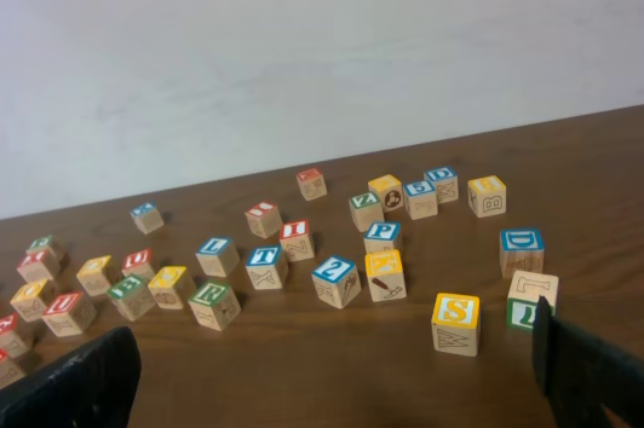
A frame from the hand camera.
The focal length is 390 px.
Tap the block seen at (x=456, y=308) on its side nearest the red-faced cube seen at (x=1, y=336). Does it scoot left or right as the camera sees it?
right
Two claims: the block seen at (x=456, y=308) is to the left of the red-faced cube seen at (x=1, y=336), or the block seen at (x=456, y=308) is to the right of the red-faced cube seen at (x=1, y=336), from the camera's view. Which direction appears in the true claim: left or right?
right
